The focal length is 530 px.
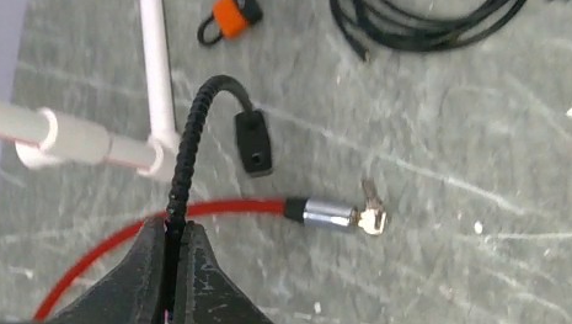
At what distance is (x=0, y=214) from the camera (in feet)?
2.09

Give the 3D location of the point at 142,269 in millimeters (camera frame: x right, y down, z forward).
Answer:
(-28, 21, 102)

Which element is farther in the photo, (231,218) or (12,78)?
(12,78)

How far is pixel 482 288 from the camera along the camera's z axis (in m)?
0.42

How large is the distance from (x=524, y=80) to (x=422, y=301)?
0.19 meters

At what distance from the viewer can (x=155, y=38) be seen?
1.858 ft

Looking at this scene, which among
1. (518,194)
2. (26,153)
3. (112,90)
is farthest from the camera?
(112,90)

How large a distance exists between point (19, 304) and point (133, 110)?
0.27 metres

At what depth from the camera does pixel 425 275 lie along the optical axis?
17.15 inches

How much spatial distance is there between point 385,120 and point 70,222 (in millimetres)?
367

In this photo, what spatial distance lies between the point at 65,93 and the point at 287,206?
34.3 centimetres

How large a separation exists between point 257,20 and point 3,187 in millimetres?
397

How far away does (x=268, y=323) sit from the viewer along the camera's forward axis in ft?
0.28

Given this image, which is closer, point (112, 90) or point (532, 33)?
point (532, 33)

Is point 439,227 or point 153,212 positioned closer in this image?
point 439,227

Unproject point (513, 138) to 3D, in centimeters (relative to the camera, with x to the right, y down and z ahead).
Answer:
(17.0, -1.7, 43.3)

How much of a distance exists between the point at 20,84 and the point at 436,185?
539 millimetres

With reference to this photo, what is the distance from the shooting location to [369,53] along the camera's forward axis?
19.30 inches

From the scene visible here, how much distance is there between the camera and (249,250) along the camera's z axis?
0.49 m

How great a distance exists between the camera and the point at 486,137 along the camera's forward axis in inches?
17.34

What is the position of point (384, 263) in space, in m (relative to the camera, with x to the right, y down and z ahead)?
(0.078, 0.082, 0.448)

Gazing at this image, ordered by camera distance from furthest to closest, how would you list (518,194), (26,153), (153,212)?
1. (153,212)
2. (518,194)
3. (26,153)

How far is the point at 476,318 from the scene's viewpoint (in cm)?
41.6
